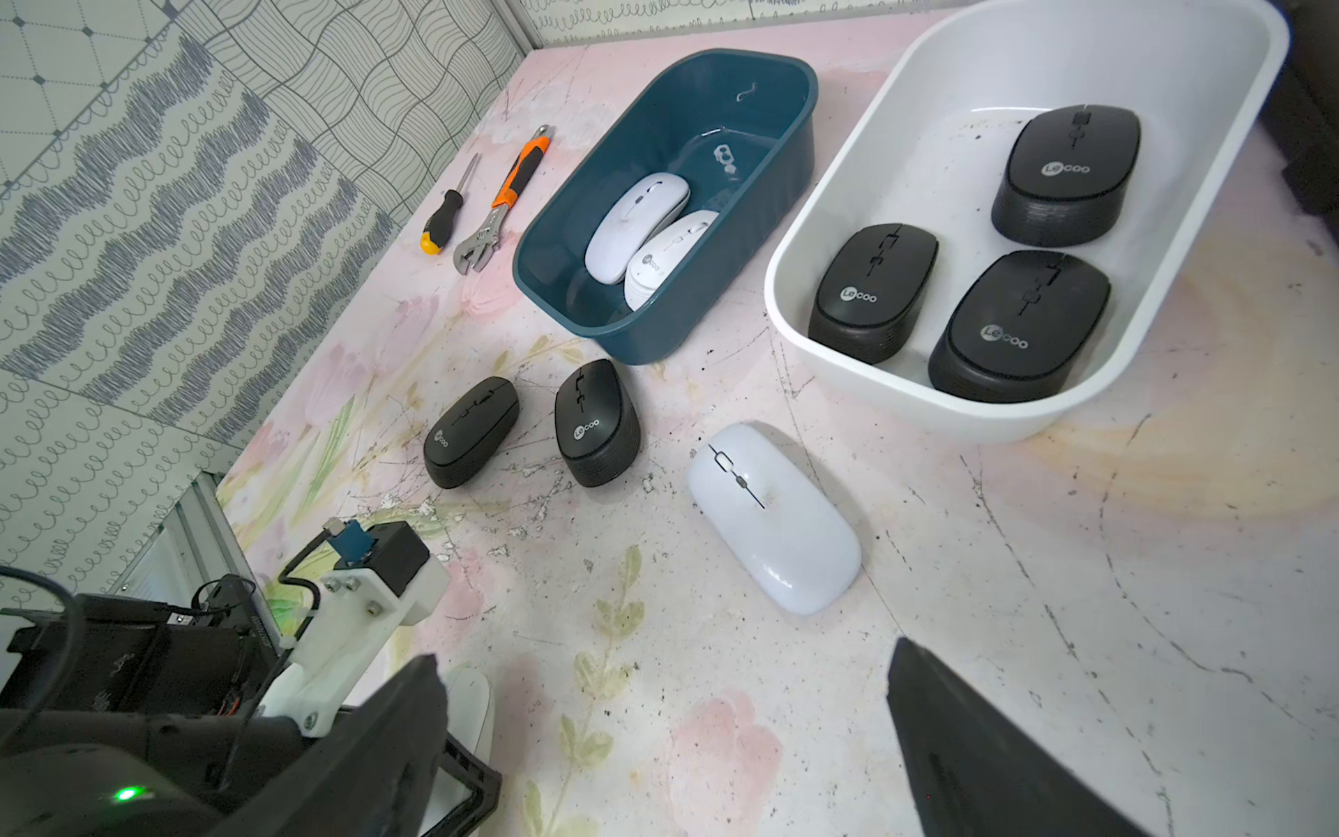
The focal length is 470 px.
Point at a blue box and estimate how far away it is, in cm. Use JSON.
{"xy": [736, 100], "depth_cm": 39.9}
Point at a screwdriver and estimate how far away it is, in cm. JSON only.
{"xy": [439, 224], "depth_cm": 55.9}
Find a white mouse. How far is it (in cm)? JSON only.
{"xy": [653, 201], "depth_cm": 39.9}
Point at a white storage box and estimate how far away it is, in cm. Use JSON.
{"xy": [1183, 62], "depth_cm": 24.2}
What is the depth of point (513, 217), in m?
0.532
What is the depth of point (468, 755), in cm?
23.5
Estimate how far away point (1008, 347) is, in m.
0.230
